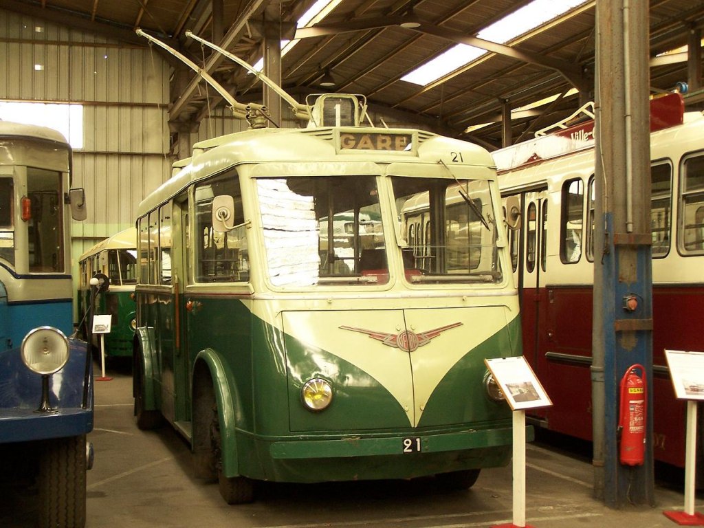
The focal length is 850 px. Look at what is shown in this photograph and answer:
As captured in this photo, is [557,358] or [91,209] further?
[91,209]

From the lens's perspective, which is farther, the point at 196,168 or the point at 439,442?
the point at 196,168

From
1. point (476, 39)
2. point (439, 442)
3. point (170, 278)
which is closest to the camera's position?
point (439, 442)

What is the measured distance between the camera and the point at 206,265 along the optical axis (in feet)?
22.2

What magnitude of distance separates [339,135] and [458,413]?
2.13 meters

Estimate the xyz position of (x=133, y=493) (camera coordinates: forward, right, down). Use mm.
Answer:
(6855, -1759, 1854)

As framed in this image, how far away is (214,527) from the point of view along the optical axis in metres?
5.80

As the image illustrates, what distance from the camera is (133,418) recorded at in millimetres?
10789

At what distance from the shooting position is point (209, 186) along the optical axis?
6.71 m

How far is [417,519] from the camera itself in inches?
235

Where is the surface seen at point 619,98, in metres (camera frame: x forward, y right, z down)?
(6.32, 1.99, -1.23)

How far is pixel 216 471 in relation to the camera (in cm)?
702

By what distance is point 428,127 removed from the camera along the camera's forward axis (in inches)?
1091

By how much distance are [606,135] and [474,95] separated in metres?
18.0

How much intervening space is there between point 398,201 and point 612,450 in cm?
241

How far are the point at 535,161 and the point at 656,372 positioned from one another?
9.27ft

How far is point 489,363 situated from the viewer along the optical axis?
5602mm

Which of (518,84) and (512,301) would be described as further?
(518,84)

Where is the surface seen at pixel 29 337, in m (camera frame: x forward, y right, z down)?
(4.80, -1.82, 0.42)

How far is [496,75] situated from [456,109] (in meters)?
4.25

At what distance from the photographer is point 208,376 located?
21.9ft

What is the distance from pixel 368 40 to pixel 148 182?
9.27 m

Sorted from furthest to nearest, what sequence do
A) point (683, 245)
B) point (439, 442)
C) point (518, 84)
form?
point (518, 84), point (683, 245), point (439, 442)
